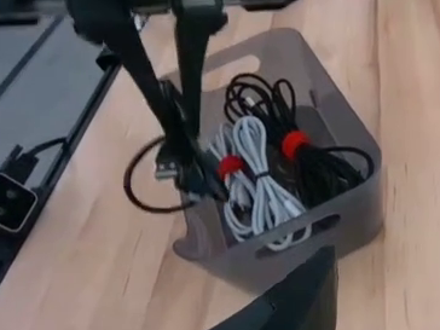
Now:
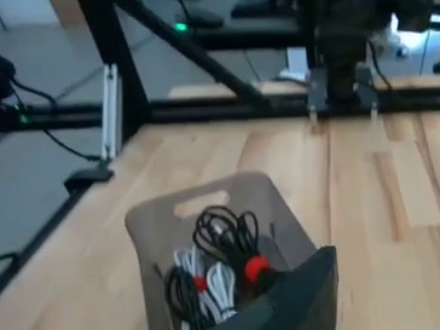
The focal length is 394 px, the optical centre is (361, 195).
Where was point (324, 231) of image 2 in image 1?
[373, 95]
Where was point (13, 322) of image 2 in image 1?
[74, 206]
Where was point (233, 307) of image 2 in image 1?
[275, 188]
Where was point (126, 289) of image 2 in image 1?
hidden
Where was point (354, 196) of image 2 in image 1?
[407, 50]
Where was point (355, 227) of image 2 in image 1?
[409, 89]
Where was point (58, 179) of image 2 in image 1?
[91, 57]
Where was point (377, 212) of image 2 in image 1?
[436, 68]
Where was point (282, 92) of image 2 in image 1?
out of view
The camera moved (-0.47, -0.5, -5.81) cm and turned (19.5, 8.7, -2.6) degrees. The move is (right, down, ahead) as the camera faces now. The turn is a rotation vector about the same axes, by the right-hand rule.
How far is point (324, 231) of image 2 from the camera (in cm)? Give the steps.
In image 1: (373, 95)
Lens distortion: small
With the camera's turn undone = (373, 95) rotated by (-19.5, -8.7, 2.6) degrees = (314, 231)
Shift in x = 314 - 324 = -10 px
Pixels from centre = 314 - 361 = -47 px
Depth = (focal length * move right - pixels from centre * move ahead) / shift = (394 * (-0.47) - (-47) * (-5.81)) / (-10) = (-185.18 - 273.07) / (-10) = -458.25 / (-10) = 45.8 cm
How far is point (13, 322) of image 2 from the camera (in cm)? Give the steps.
In image 1: (74, 206)
Lens distortion: small
With the camera's turn undone = (74, 206) rotated by (-19.5, -8.7, 2.6) degrees = (-60, 341)
Shift in x = -60 - 13 = -73 px
Pixels from centre = -60 - 361 = -421 px
Depth = (focal length * move right - pixels from centre * move ahead) / shift = (394 * (-0.47) - (-421) * (-5.81)) / (-73) = (-185.18 - 2446.01) / (-73) = -2631.19 / (-73) = 36.0 cm
